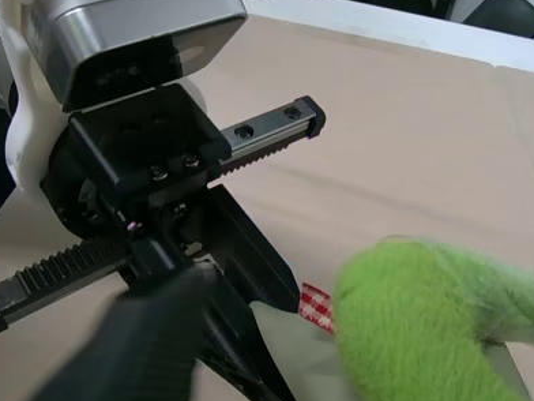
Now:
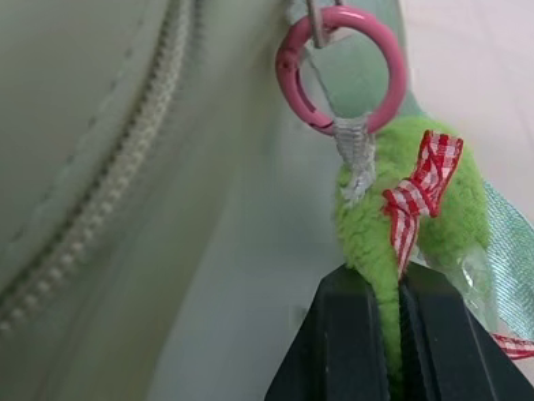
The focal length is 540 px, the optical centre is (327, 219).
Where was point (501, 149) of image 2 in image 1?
out of view
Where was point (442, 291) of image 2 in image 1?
on the gripper
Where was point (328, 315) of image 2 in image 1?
on the gripper
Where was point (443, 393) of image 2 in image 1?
on the gripper
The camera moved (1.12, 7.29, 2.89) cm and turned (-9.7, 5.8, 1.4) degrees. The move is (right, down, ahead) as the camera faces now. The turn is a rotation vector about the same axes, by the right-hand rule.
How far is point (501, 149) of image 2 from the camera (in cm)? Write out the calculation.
Match in image 1: out of view, so can't triangulate
Depth: about 31.4 cm
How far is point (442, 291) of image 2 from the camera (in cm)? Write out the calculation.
Match in image 1: it moves with the camera, so can't triangulate
Depth: about 7.8 cm
